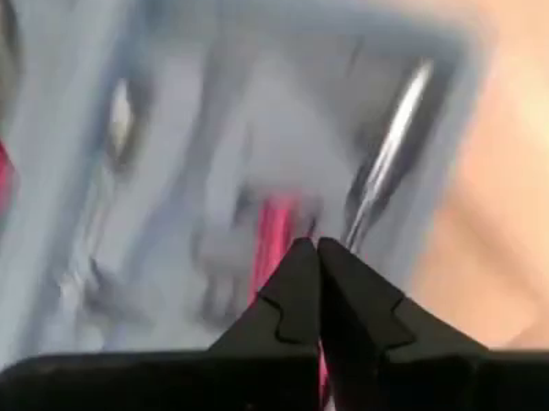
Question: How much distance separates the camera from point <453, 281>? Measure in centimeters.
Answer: 15.6cm

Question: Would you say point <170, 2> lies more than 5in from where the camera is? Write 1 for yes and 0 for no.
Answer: 1

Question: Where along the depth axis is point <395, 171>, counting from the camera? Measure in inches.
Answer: 6.2in

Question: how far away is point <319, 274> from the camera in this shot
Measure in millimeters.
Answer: 87mm

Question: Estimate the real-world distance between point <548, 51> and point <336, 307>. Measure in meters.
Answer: 0.125m

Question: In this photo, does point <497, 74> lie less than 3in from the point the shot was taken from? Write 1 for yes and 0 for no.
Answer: 0

